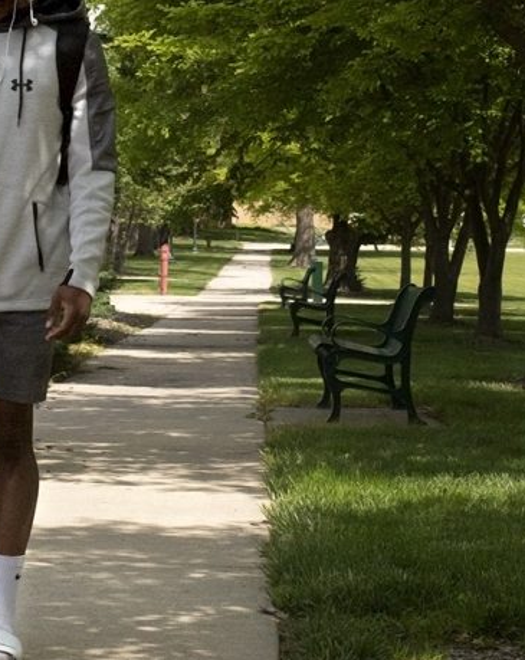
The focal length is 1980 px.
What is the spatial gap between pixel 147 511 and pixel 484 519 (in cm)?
175

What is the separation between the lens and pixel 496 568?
24.9 feet

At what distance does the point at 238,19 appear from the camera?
2083 centimetres

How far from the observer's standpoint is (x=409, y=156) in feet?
89.4

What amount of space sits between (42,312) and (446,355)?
18.4m

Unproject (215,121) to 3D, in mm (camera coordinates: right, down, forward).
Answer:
(-598, -2612, 25022)

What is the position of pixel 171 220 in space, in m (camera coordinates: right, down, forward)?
(-2.48, -2.99, 54.38)

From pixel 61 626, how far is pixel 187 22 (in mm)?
14391

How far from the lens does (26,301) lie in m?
5.67

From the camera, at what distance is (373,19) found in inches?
756

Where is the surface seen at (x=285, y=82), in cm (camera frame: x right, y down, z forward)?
(25, -278, 2250)

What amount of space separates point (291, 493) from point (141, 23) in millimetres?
12957

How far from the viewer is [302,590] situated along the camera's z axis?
713cm

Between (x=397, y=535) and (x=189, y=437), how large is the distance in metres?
5.37

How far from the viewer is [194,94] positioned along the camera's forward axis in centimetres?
2490

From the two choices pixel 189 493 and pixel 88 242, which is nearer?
pixel 88 242

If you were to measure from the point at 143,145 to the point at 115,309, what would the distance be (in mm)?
7297

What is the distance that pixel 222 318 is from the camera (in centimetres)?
3466

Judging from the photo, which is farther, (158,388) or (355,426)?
(158,388)

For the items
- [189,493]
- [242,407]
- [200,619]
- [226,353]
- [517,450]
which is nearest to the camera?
[200,619]

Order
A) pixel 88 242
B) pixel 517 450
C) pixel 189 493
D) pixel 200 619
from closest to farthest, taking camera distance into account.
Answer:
pixel 88 242
pixel 200 619
pixel 189 493
pixel 517 450

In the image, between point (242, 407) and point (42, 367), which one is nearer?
point (42, 367)

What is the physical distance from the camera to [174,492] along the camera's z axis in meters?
10.6
